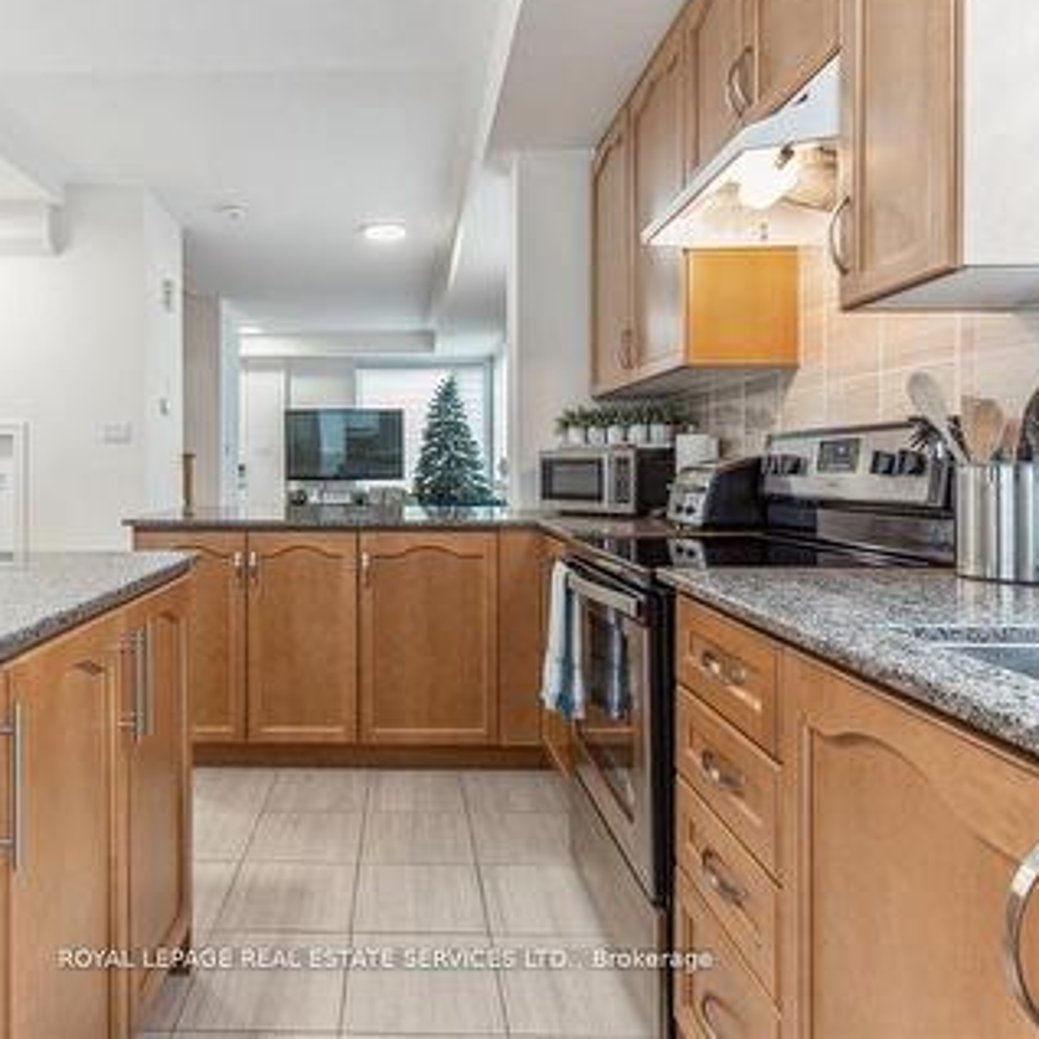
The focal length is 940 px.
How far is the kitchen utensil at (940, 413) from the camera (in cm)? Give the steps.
Edges: (920, 371), (956, 462)
Actual size ≈ 15.8 cm
Apparent size = √((956 - 920)² + (462 - 371)²) = 98 px
Depth = focal length × actual size / apparent size = 940 × 15.8 / 98 = 151.6 cm
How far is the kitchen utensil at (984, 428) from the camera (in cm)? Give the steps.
Edges: (980, 396), (980, 461)
Actual size ≈ 10.6 cm
Apparent size = 461 - 396 = 65 px
Depth = focal length × actual size / apparent size = 940 × 10.6 / 65 = 153.3 cm
